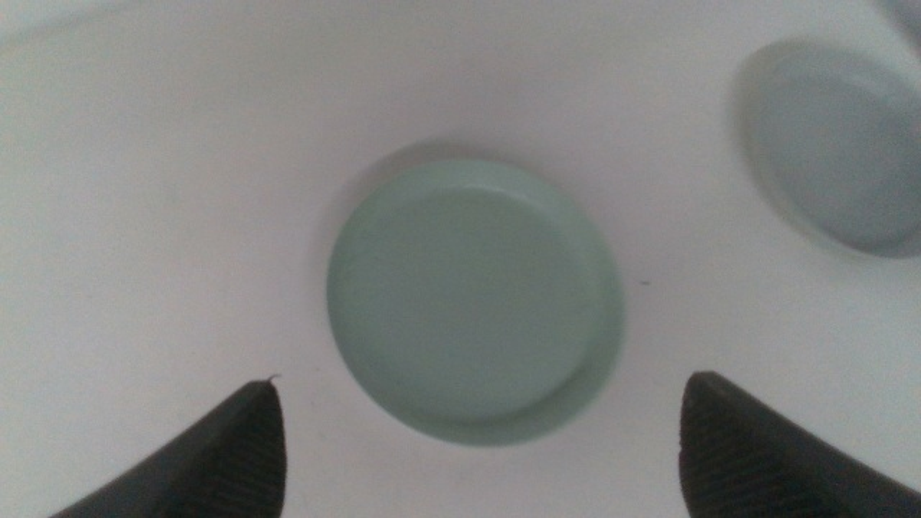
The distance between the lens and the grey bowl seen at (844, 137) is 527 millimetres.
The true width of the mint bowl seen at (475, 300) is 183 millimetres.
